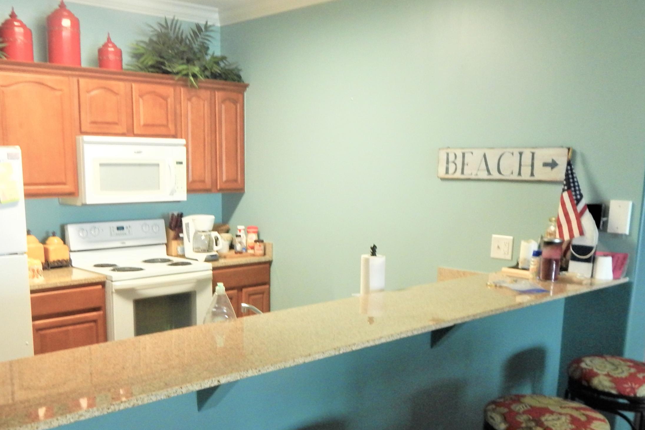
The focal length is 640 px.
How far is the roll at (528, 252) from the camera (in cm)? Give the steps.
Edges: (530, 239), (525, 269)
True span ≈ 15.2 cm
Apparent span = √((530 − 525)² + (269 − 239)²) = 30 px
Depth = focal length × true span ÷ apparent span = 640 × 15.2 ÷ 30 = 324.3 cm
